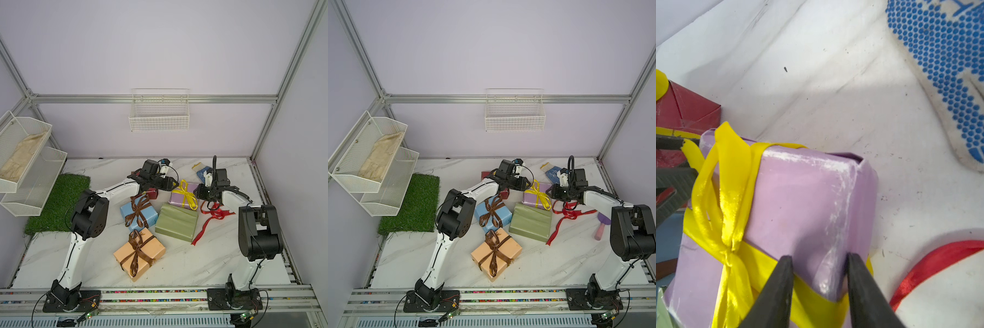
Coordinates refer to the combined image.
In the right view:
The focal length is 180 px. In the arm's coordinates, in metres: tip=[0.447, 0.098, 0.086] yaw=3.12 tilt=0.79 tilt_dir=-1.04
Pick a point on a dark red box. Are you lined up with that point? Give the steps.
Dark red box: at (686, 113)
Going straight down, the gripper lands at: (819, 265)
Offset right in the image ≈ -0.190 m
Offset up in the image ≈ 0.123 m
Image right, in the arm's axes = (cos(yaw), sin(yaw)) = (cos(3.12), sin(3.12)) = (-1.000, 0.022)
Image up, in the arm's axes = (-sin(yaw), cos(yaw)) = (-0.022, -1.000)
Move = offset right * image right + offset up * image up = -0.190 * (-1.000, 0.022) + 0.123 * (-0.022, -1.000) = (0.187, -0.127) m
Goal = tip + move = (0.447, 0.098) + (0.187, -0.127) = (0.634, -0.029) m
Length of the move = sqrt(0.187^2 + (-0.127)^2) = 0.226 m
Lined up (within 0.02 m)? 0.226 >= 0.02, so no
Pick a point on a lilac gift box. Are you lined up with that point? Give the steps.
Lilac gift box: at (800, 198)
Going straight down, the gripper lands at: (819, 265)
Offset right in the image ≈ -0.008 m
Offset up in the image ≈ 0.031 m
Image right, in the arm's axes = (cos(yaw), sin(yaw)) = (cos(3.12), sin(3.12)) = (-1.000, 0.022)
Image up, in the arm's axes = (-sin(yaw), cos(yaw)) = (-0.022, -1.000)
Move = offset right * image right + offset up * image up = -0.008 * (-1.000, 0.022) + 0.031 * (-0.022, -1.000) = (0.007, -0.031) m
Goal = tip + move = (0.447, 0.098) + (0.007, -0.031) = (0.454, 0.067) m
Length of the move = sqrt(0.007^2 + (-0.031)^2) = 0.032 m
Lined up (within 0.02 m)? 0.032 >= 0.02, so no
